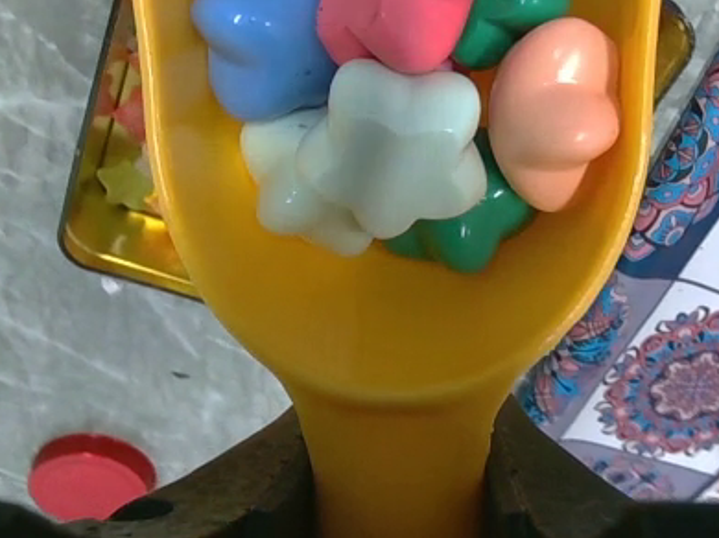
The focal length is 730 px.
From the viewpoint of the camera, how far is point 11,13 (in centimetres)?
27.7

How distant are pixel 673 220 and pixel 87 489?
1.082 ft

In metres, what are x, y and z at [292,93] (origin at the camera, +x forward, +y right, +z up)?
(0.096, -0.008, 0.023)

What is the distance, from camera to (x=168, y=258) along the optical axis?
0.987ft

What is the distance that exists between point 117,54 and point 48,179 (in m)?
0.089

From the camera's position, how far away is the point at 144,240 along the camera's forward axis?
30.5 cm

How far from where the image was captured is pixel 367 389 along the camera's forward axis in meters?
0.086

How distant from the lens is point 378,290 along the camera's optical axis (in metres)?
0.103

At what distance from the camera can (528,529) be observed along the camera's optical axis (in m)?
0.065

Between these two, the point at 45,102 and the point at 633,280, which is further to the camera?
the point at 633,280

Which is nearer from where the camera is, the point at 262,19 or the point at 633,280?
the point at 262,19

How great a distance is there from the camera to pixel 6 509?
3.7cm

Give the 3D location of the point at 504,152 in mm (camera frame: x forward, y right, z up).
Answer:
(90, 18, 15)

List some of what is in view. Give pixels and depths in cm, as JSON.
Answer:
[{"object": "yellow plastic scoop", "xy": [389, 310], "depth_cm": 9.9}]

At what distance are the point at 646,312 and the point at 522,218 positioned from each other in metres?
0.276

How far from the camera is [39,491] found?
0.401 meters

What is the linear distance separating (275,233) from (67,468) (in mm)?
341
